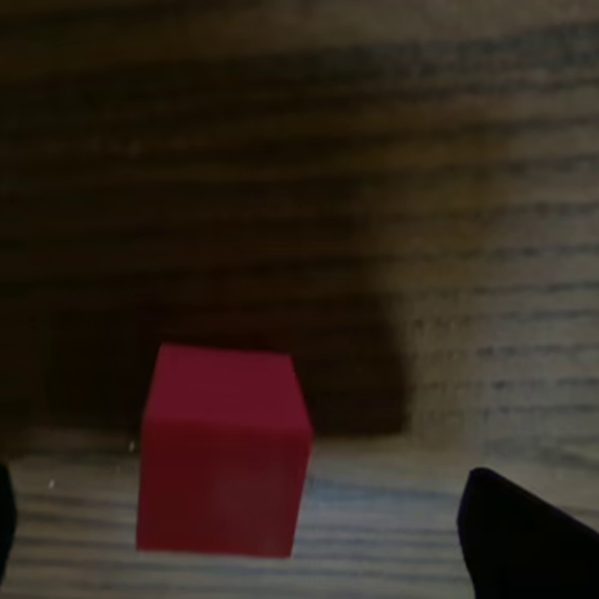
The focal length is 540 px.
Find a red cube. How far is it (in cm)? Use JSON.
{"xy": [220, 450], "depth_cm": 7.8}
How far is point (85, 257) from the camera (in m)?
0.10
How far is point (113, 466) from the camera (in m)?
0.12
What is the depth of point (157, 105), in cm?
9.1
